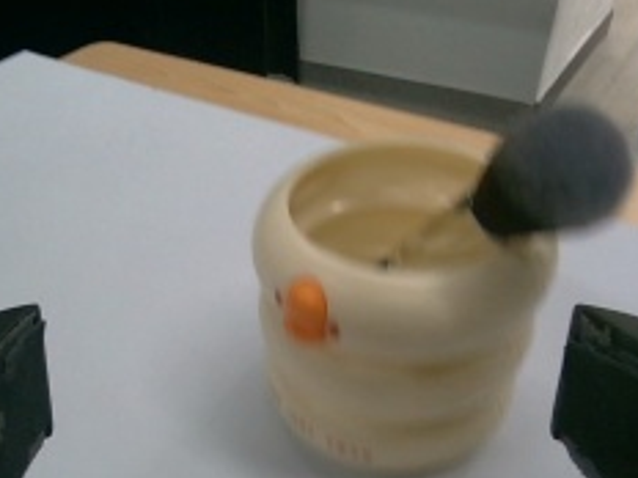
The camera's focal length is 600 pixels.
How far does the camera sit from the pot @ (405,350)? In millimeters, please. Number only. 185
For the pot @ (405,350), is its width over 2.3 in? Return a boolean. true
